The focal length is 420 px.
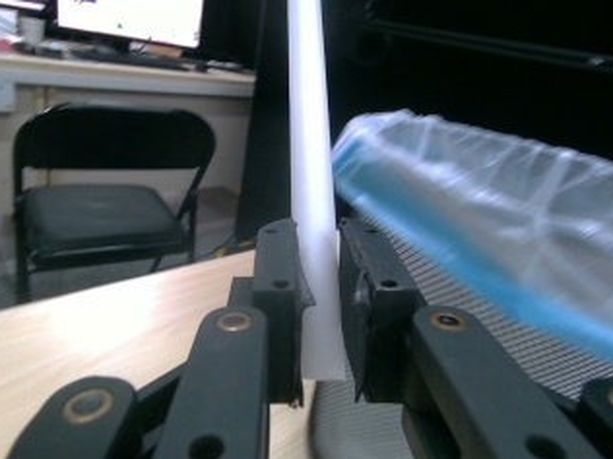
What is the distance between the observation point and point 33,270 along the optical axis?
3.233 feet

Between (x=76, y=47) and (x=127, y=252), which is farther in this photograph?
(x=76, y=47)

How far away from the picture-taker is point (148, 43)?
1805 millimetres

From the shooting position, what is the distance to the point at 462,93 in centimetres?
145.5

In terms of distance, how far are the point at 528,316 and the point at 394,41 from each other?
1626 mm

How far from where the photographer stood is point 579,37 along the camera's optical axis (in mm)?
1226

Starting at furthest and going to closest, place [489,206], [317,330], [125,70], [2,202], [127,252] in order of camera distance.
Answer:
1. [125,70]
2. [2,202]
3. [127,252]
4. [489,206]
5. [317,330]

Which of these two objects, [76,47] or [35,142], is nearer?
[35,142]

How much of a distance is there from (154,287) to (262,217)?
1339mm

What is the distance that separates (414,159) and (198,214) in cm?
207.4

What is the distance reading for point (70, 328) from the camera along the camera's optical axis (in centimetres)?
41.6

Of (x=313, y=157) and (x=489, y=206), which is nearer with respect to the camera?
(x=313, y=157)

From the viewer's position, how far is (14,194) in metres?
0.895

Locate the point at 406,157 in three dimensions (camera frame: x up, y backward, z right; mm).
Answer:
(35, -206, 48)

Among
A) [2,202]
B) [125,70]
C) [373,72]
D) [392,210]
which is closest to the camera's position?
[392,210]

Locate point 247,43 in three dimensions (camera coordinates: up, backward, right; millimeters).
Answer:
(1002, -2241, -320)

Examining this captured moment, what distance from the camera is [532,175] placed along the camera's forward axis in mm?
369

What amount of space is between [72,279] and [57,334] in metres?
1.246

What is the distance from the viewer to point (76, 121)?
834 mm

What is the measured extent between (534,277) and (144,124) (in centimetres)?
90.3

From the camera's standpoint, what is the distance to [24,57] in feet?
4.213

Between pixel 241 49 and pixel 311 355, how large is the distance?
2387 millimetres

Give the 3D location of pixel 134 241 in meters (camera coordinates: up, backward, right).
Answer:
(-0.031, -1.072, -0.449)
